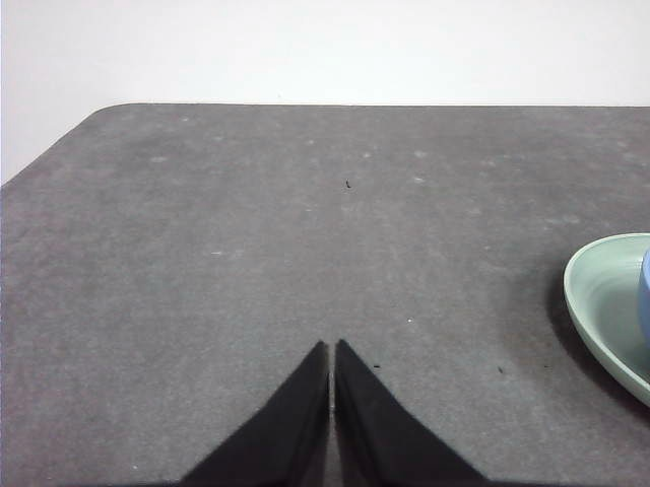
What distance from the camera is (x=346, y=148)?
56.0 cm

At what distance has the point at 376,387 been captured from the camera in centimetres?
9.5

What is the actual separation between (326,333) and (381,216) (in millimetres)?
160

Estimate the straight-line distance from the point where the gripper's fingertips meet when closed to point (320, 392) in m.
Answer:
0.03

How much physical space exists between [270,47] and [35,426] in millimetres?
561

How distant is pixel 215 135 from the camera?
58.2 centimetres

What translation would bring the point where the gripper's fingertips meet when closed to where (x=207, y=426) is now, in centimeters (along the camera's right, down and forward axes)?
(-6.4, 6.3, 11.3)

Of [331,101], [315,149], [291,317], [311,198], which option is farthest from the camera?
[331,101]

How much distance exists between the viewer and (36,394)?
250mm

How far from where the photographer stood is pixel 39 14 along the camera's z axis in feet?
2.00

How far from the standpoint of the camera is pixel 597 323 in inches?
12.03

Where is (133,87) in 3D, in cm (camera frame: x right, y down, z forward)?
(-28.8, -22.7, 67.1)

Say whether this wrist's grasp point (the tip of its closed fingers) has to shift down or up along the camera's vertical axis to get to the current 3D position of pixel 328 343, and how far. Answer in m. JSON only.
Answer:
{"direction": "down", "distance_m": 0.032}

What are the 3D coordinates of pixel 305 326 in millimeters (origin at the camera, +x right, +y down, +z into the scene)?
(-18, 53, 299)

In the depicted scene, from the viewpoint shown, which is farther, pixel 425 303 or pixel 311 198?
pixel 311 198

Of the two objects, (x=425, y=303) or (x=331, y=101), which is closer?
(x=425, y=303)

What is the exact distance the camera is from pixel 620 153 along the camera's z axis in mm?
564

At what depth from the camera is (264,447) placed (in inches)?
2.94

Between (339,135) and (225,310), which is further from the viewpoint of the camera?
(339,135)

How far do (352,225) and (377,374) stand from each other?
0.17 m

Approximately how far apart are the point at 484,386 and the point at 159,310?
0.21 m

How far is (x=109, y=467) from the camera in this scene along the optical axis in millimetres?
217

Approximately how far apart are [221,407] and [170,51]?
56.2 centimetres

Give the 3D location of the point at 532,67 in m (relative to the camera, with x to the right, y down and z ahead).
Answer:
(0.296, -0.262, 0.686)

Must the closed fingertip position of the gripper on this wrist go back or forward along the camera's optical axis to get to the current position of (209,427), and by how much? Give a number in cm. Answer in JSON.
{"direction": "forward", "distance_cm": 11.3}

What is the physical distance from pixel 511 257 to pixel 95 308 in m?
0.31

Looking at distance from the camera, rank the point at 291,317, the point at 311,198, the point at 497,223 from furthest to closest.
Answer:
the point at 311,198 → the point at 497,223 → the point at 291,317
